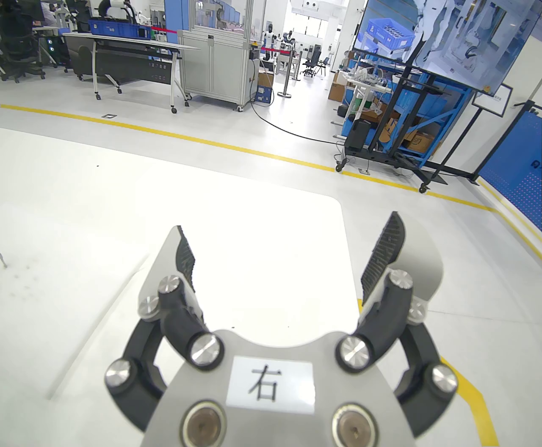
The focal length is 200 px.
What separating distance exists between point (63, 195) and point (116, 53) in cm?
319.1

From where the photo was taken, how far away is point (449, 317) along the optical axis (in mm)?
1071

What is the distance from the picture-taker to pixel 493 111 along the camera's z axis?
5.873 ft

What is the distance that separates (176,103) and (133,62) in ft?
2.214

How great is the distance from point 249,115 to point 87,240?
2960 mm

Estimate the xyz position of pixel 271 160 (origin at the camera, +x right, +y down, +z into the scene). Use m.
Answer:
(-0.033, -0.532, 2.074)

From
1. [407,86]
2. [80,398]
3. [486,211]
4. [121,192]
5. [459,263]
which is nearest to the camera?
[80,398]

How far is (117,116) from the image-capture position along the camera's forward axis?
87.51 inches

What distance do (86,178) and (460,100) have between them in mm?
3101

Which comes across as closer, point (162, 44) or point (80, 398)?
point (80, 398)

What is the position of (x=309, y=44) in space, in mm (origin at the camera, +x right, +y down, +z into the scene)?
(959, -4659, 5425)

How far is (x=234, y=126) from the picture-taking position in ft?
8.291

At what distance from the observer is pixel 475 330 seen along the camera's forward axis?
40.62 inches

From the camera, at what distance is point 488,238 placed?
1.697 metres

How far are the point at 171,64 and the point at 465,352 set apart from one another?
144.77 inches

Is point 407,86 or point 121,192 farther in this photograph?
point 407,86

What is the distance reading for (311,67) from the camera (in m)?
5.687

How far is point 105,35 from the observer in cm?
205.1

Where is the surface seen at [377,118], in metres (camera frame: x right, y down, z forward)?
(1.296, -1.178, 2.508)

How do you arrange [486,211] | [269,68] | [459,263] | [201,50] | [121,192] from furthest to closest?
[269,68], [201,50], [486,211], [459,263], [121,192]

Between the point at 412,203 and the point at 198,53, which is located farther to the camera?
the point at 198,53

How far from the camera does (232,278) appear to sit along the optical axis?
1.025 ft

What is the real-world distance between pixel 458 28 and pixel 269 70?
9.419ft
